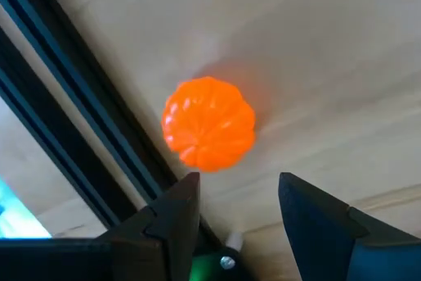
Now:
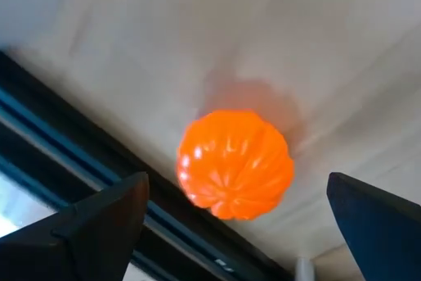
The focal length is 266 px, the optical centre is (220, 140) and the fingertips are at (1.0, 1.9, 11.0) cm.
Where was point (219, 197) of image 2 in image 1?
[192, 143]
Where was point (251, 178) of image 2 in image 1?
[221, 134]
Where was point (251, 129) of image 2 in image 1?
[232, 97]
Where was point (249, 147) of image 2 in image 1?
[226, 111]
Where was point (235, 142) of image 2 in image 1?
[217, 104]
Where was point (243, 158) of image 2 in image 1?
[220, 117]
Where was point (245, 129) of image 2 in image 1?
[227, 96]
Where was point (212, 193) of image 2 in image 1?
[188, 138]
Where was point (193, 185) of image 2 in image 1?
[174, 128]
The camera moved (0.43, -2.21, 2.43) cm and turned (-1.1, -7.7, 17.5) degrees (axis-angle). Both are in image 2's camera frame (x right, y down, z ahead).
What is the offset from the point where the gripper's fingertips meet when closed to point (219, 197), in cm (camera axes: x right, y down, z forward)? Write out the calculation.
In image 1: (192, 143)
Lens distortion: small
With the camera's turn undone = (192, 143) rotated by (1.1, 7.7, -17.5) degrees = (229, 141)
Shift in y = 141 - 197 = -56 px
Pixels from centre = 141 - 140 = 1 px
Depth = (focal length * move down - pixels from centre * move ahead) / shift = (266 * (-2.21) - 1 * 2.43) / (-56) = (-587.86 - 2.43) / (-56) = -590.29 / (-56) = 10.5 cm
Right of the camera = (x - centre x) * depth / focal length = (219 - 220) * 10.5 / 266 = 0.0 cm
Down from the camera = (y - centre y) * depth / focal length = (197 - 140) * 10.5 / 266 = 2.2 cm
From the fingertips = (right, down, depth) - fingertips = (0.0, 2.2, 10.5) - (1.0, 1.9, 11.0) = (-1.0, 0.3, -0.5) cm
Would closing now pinch that exact spot? yes
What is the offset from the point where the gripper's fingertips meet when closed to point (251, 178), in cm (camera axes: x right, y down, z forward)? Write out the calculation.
In image 1: (221, 134)
Lens distortion: small
With the camera's turn undone = (221, 134) rotated by (1.1, 7.7, -17.5) degrees = (254, 123)
Shift in y = 123 - 178 = -55 px
Pixels from centre = 123 - 140 = -17 px
Depth = (focal length * move down - pixels from centre * move ahead) / shift = (266 * (-2.21) - (-17) * 2.43) / (-55) = (-587.86 - (-41.31)) / (-55) = -546.55 / (-55) = 9.9 cm
Right of the camera = (x - centre x) * depth / focal length = (251 - 220) * 9.9 / 266 = 1.2 cm
Down from the camera = (y - centre y) * depth / focal length = (178 - 140) * 9.9 / 266 = 1.4 cm
From the fingertips = (right, down, depth) - fingertips = (1.2, 1.4, 9.9) - (1.0, 1.9, 11.0) = (0.2, -0.5, -1.1) cm
Would closing now pinch that exact spot? yes
